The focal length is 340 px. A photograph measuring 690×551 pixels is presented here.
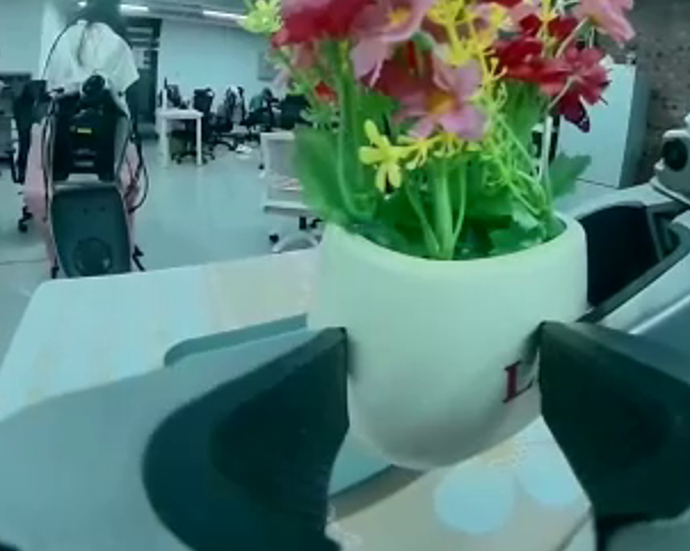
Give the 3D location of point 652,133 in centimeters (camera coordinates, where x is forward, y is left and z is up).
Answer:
(179.3, -231.6, 93.3)

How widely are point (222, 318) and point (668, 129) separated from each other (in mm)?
2977

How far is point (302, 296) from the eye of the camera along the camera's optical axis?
0.561 m

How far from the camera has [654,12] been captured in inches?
54.06

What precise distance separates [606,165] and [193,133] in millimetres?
5426

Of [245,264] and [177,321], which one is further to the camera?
[245,264]

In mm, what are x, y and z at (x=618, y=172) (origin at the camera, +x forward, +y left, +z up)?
(1723, -1761, 569)

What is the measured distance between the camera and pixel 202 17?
4.656 m

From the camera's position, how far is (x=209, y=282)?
1.924 feet

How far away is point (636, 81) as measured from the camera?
1426 millimetres

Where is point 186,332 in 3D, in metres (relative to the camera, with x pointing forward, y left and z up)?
(0.470, 0.206, -0.080)

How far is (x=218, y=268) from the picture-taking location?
62.5 centimetres

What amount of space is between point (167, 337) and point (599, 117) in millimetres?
2489

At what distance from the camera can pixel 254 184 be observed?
411.2cm

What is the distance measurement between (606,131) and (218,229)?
3.065 meters

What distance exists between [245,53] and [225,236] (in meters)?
4.100

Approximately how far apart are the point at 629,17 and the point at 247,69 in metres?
5.635

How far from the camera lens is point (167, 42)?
4.798 metres

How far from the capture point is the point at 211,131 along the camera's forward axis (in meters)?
5.306
